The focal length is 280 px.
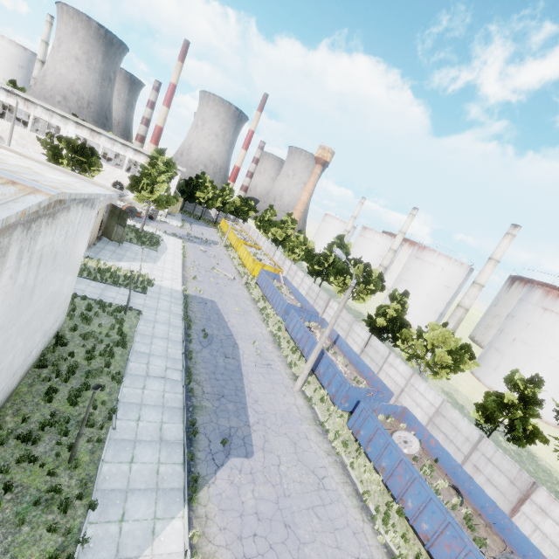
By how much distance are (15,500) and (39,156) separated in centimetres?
5634

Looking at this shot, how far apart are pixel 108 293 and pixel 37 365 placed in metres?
9.10

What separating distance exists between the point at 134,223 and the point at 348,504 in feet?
141

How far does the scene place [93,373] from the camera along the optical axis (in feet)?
43.9

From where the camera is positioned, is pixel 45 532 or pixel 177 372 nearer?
pixel 45 532

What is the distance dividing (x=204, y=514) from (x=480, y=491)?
47.8 ft

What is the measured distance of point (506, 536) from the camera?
13.6m

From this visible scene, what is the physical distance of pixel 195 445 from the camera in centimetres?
1257

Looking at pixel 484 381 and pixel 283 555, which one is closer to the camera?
pixel 283 555

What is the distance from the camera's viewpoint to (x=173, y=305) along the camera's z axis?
939 inches

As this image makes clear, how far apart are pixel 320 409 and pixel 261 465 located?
7.13 metres

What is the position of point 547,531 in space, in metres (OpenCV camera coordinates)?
(13.73, 12.92, 14.34)

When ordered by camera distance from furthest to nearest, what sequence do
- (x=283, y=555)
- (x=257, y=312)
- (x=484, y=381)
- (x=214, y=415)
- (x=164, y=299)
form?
(x=484, y=381), (x=257, y=312), (x=164, y=299), (x=214, y=415), (x=283, y=555)

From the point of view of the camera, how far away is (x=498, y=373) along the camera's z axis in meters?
43.0

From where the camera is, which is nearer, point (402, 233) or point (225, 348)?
point (225, 348)

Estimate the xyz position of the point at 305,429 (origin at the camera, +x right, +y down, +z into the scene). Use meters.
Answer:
(1.54, 8.98, 16.75)

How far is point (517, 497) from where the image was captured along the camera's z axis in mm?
15578

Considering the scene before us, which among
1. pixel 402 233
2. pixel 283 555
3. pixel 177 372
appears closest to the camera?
pixel 283 555

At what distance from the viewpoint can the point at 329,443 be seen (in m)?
16.6

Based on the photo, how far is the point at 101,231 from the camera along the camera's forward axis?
31266mm

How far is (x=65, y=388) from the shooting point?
1240 centimetres

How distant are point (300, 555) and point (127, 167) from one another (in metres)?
76.0

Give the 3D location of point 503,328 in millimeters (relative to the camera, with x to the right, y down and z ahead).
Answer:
(36296, 7995, 45281)
